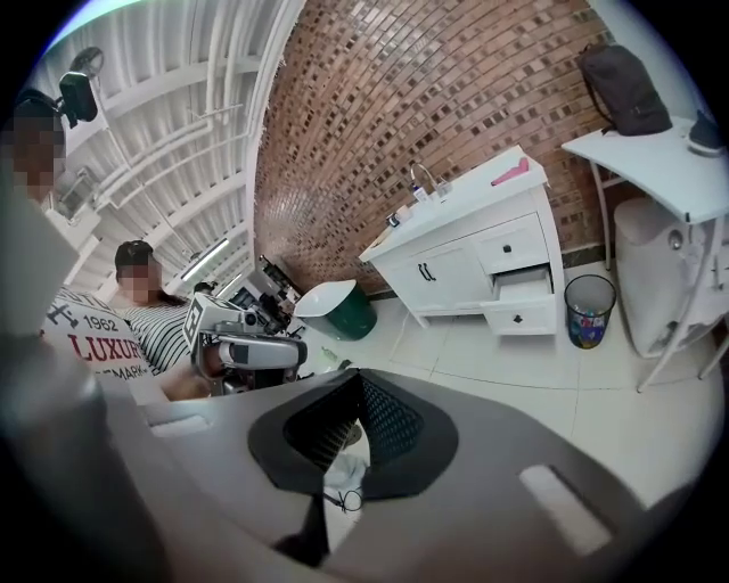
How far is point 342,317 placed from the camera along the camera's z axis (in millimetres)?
1790

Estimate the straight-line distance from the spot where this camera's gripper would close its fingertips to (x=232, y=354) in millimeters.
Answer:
169

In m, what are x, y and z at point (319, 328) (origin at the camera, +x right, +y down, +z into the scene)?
(-0.587, 0.557, 2.248)

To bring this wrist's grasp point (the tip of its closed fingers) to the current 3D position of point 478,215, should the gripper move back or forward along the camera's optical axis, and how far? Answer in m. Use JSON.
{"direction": "forward", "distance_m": 0.477}

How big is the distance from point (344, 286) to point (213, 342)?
6.126 feet

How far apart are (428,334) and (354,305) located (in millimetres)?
817

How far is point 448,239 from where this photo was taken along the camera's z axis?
746 mm

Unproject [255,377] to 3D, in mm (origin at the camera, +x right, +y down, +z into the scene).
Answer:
(-156, 131, 210)

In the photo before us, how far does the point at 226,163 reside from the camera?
184.2 cm

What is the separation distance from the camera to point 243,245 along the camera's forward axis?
4.453 meters

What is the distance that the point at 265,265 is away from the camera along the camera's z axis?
11.309 ft

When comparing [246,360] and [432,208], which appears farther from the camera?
[432,208]

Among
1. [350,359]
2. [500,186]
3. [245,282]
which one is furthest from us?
[245,282]

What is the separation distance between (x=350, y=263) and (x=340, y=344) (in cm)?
107.7

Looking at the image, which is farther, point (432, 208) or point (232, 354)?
point (432, 208)

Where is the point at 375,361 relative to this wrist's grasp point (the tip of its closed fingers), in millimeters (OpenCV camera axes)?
(120, 633, 1405)

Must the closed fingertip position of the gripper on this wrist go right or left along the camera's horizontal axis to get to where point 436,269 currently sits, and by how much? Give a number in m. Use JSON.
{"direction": "right", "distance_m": 0.418}

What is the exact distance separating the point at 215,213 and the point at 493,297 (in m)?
4.155

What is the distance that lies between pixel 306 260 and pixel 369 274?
134.6cm

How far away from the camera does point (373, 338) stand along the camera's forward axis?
1809 mm

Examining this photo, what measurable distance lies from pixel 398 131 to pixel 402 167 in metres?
0.248

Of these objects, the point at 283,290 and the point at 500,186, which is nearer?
the point at 500,186

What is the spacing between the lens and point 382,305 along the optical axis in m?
2.226

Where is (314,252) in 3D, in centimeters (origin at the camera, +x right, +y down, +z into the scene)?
(-73.8, -53.9, 256.1)

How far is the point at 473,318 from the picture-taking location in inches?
43.93

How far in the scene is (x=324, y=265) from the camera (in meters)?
2.713

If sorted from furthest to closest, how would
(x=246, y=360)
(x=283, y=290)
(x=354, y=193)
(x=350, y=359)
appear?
1. (x=283, y=290)
2. (x=350, y=359)
3. (x=354, y=193)
4. (x=246, y=360)
